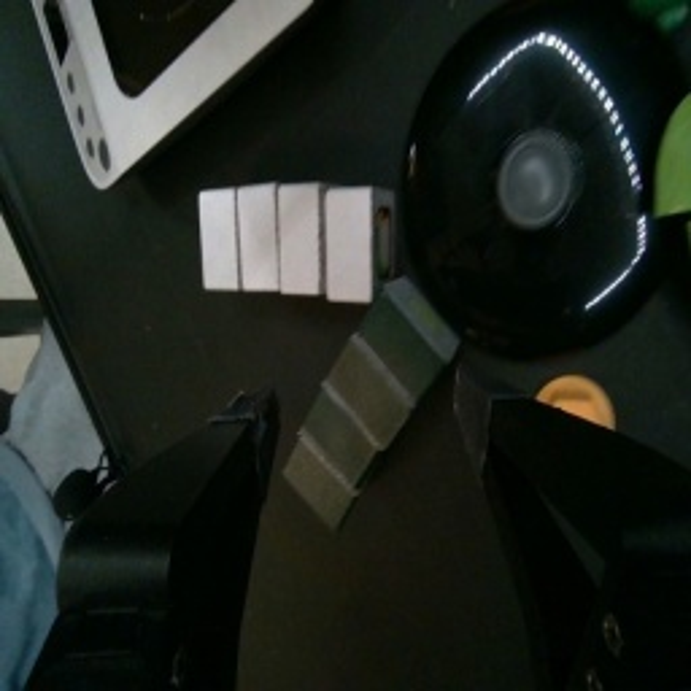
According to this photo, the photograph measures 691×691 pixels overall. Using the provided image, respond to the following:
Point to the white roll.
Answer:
(290, 236)

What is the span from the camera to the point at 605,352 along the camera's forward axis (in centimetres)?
17.6

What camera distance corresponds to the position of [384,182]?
0.655 feet

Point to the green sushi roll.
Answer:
[373, 398]
